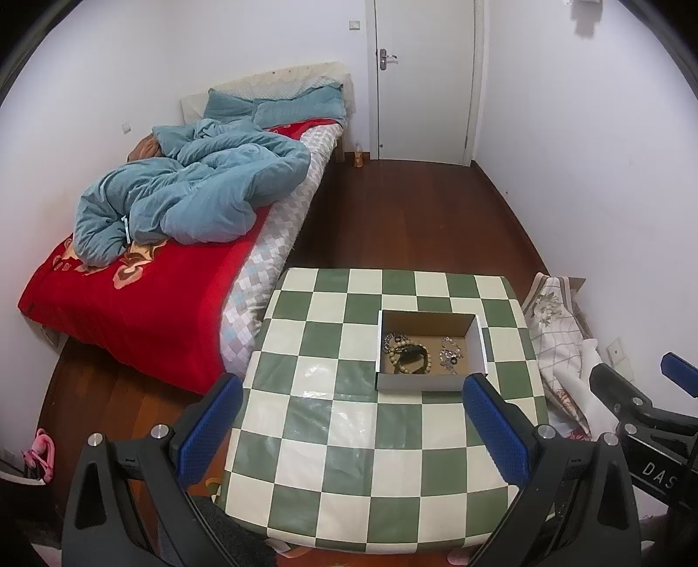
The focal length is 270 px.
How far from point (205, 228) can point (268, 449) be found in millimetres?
531

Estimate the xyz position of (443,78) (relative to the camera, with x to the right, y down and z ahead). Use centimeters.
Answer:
(74.1, -175.5, 152.7)

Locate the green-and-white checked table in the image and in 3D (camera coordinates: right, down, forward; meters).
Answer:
(349, 436), at (-0.002, 0.225, 0.386)

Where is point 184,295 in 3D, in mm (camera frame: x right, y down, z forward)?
(-382, 0, 530)

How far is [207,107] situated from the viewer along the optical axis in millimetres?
1683

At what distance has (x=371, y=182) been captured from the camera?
1890mm

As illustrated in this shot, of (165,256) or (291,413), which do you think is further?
(165,256)

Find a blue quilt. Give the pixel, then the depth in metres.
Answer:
(188,192), 0.650 metres

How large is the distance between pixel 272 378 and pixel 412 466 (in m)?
0.287

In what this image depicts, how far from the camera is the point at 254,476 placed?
1.110 feet

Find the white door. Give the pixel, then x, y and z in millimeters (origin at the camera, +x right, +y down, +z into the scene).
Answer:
(425, 79), at (601, -1739, 1559)

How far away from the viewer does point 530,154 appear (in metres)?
1.133

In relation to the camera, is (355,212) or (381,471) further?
(355,212)

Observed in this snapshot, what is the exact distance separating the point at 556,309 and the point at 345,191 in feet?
5.039

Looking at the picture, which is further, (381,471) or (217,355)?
(217,355)

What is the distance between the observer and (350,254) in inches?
53.16

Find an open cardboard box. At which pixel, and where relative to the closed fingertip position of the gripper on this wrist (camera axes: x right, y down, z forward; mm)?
(430,382), offset (127, 103, 269)

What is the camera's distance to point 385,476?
340 mm

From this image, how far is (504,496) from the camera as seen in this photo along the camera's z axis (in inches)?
11.28

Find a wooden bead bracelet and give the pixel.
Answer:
(408,356)

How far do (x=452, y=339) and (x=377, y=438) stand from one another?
0.240m

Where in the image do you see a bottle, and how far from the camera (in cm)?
[359,155], 207.1 cm

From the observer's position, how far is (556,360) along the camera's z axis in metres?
0.666
